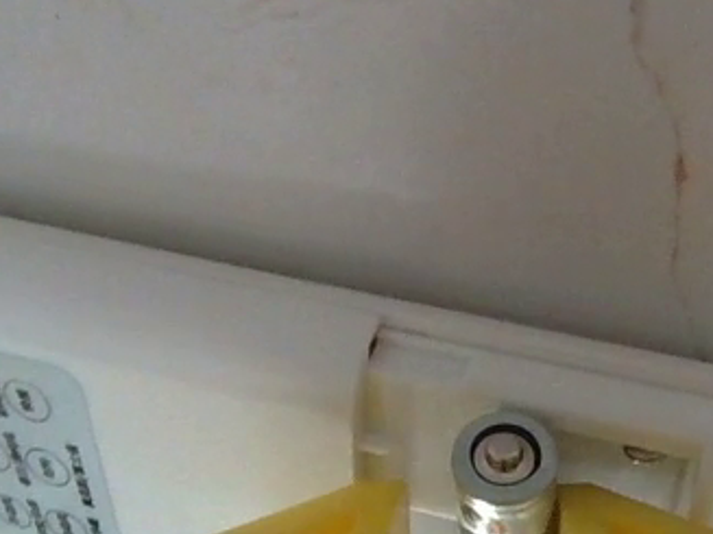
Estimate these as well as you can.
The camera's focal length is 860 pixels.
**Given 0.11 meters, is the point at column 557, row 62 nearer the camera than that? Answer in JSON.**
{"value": true}

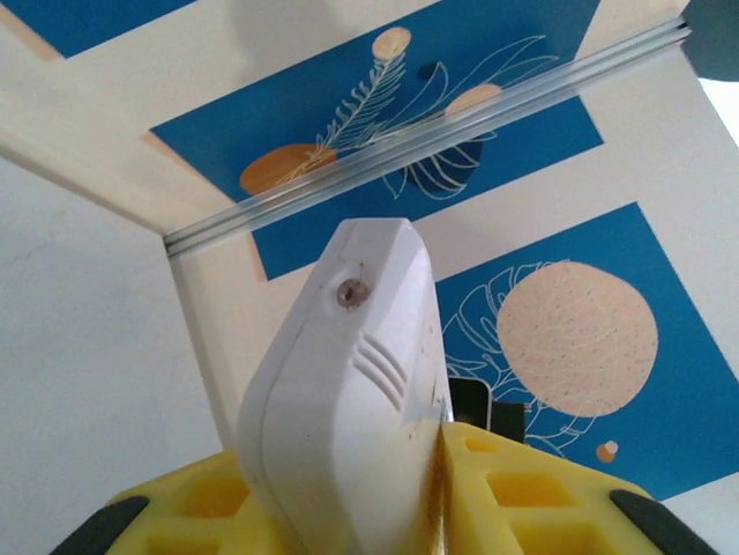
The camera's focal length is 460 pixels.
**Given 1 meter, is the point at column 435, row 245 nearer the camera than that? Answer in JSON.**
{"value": true}

